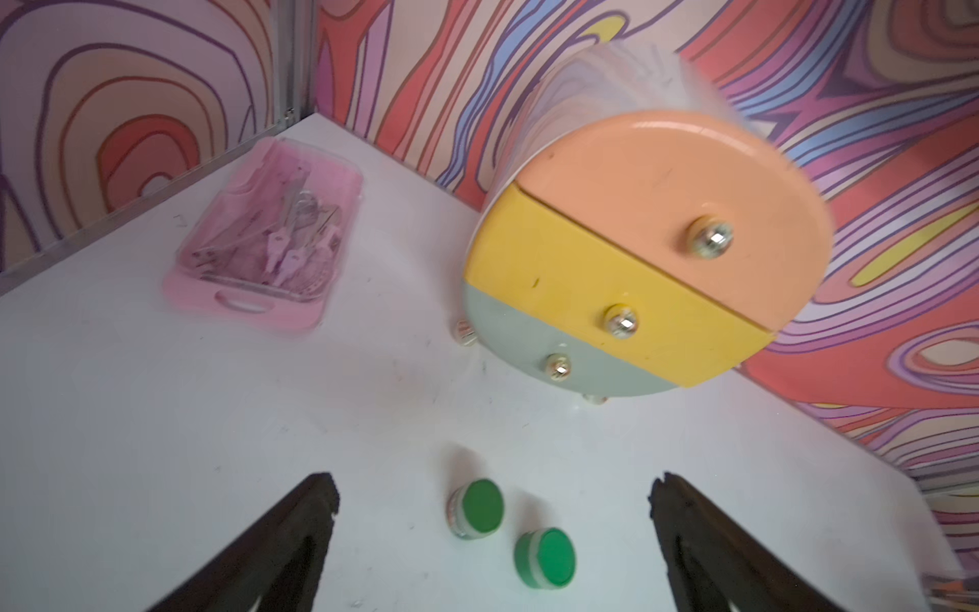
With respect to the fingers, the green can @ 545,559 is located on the right.
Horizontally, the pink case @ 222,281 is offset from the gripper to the left.
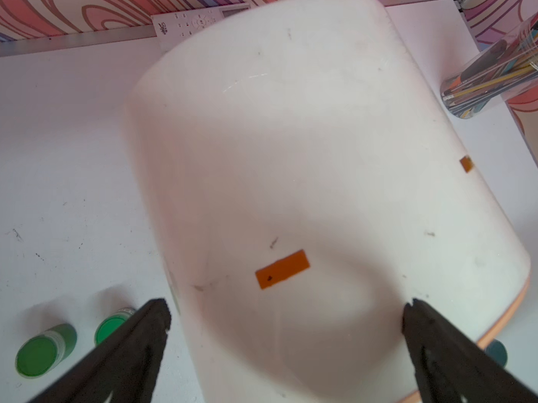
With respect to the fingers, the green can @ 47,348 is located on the left.
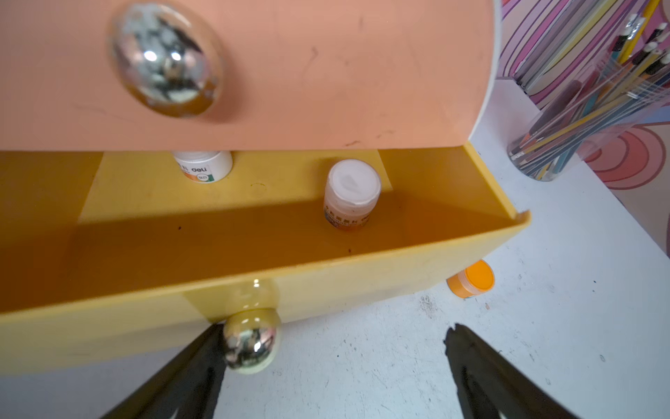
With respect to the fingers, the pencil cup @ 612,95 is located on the right.
